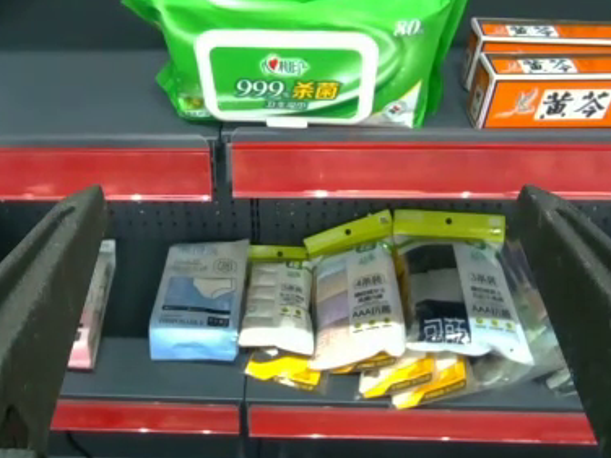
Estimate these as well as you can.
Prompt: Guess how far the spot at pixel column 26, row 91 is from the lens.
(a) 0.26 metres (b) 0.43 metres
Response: (b) 0.43 metres

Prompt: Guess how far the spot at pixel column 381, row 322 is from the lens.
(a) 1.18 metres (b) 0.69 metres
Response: (b) 0.69 metres

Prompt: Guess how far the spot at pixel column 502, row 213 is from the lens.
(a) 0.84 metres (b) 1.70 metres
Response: (a) 0.84 metres

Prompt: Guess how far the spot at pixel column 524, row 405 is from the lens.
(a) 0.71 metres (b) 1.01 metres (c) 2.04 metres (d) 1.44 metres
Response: (a) 0.71 metres

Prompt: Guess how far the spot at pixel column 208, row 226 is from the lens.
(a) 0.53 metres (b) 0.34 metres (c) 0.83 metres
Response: (c) 0.83 metres

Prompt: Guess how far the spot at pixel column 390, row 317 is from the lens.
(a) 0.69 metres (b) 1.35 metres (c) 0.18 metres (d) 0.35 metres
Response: (a) 0.69 metres

